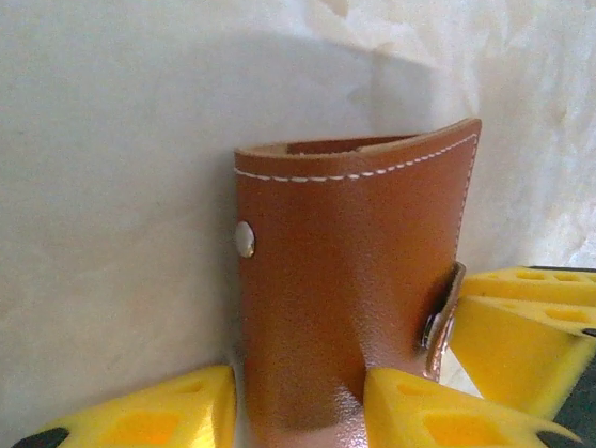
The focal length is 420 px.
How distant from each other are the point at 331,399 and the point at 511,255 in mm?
142

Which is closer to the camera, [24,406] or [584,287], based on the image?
[24,406]

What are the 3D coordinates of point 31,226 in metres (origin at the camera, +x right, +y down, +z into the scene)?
(-0.040, 0.000, 0.063)

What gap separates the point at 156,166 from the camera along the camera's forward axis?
74 millimetres

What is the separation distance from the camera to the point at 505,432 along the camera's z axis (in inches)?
2.46

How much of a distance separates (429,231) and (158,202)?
59mm

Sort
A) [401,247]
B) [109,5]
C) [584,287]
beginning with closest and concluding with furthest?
[109,5], [401,247], [584,287]

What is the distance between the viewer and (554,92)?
18.2 cm

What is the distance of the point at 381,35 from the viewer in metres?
0.10

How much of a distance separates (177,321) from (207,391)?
1.6cm

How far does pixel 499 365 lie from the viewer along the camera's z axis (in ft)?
0.38

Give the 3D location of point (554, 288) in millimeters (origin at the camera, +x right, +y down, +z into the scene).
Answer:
(87, 22, 141)

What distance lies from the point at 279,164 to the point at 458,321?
89mm

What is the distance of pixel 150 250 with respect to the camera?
7.7cm

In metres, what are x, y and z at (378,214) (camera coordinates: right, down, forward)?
(0.015, -0.002, 0.078)

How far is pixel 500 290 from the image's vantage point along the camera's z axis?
5.71 inches

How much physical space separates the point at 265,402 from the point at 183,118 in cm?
6.0

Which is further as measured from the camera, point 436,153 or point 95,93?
point 436,153

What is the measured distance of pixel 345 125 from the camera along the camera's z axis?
0.10 metres

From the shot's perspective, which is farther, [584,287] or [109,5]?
[584,287]

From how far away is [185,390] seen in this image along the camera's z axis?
0.08 meters

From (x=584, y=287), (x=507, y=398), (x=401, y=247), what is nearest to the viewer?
(x=401, y=247)

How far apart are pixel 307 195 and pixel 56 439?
5.3cm
